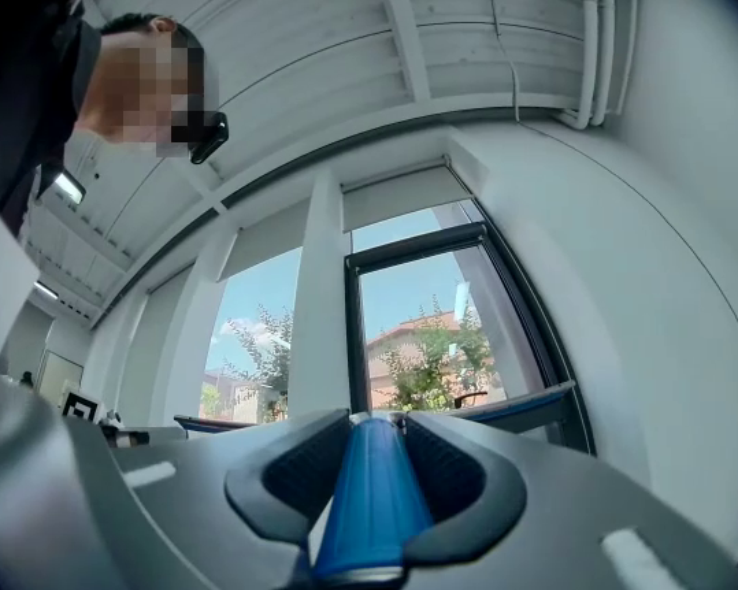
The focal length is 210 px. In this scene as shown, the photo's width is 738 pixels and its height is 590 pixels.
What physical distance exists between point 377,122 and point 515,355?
5.039 feet

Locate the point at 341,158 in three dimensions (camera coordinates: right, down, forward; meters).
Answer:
(-0.185, -0.904, 1.240)

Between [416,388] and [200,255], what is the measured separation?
5.442 ft

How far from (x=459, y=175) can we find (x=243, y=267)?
1.450 metres

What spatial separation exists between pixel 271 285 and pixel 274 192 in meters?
0.694

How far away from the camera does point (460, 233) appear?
3.024 ft

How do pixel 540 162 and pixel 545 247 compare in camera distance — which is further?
pixel 540 162

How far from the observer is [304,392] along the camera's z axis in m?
0.487

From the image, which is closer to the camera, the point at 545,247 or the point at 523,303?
the point at 545,247

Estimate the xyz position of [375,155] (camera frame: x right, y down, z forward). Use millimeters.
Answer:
(38, -923, 1237)

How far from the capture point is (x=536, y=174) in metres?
0.673

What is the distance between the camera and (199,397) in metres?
0.844

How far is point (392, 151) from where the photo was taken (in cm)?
121.8

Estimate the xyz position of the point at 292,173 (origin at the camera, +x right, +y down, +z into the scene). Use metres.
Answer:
(-0.572, -0.911, 1.396)

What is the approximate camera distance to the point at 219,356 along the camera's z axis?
3.512 feet

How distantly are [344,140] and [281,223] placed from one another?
71.4 cm

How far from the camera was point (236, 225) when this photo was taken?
150.9 cm

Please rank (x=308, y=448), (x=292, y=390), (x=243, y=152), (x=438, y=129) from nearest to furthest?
(x=308, y=448) → (x=292, y=390) → (x=438, y=129) → (x=243, y=152)

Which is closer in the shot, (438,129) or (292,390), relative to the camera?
(292,390)

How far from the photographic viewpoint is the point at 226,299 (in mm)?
1249

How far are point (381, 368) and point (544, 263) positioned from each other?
759mm

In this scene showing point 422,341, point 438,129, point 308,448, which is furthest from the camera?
point 438,129

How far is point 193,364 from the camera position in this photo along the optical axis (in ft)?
2.928
